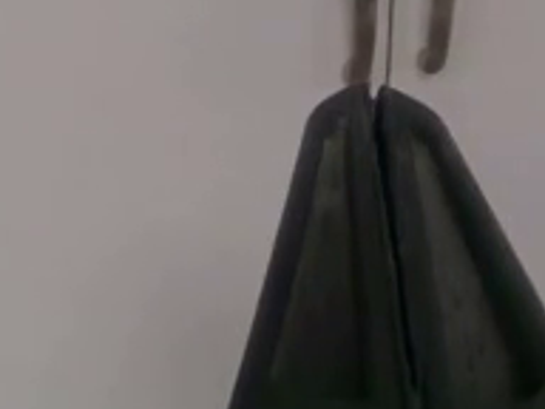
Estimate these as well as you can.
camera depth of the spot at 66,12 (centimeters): 37.7
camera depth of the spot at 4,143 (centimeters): 41.4
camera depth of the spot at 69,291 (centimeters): 48.6
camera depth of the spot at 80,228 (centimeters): 45.9
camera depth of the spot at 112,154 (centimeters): 43.1
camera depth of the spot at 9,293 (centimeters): 47.9
